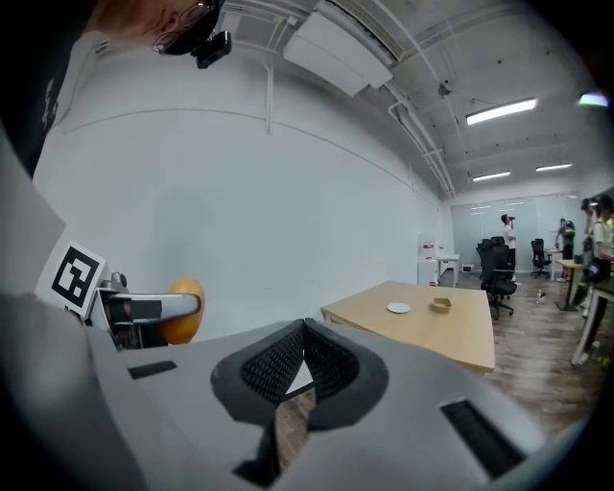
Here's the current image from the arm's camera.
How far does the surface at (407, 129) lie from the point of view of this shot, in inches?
approx. 53.5 in

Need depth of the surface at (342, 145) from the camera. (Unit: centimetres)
approx. 115.2 cm

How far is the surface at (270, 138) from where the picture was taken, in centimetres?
approx. 80.0 cm

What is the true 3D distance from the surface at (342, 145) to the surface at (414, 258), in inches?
approx. 76.6 in

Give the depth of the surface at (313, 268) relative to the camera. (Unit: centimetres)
approx. 95.6 cm

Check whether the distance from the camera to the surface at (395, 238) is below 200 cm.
yes

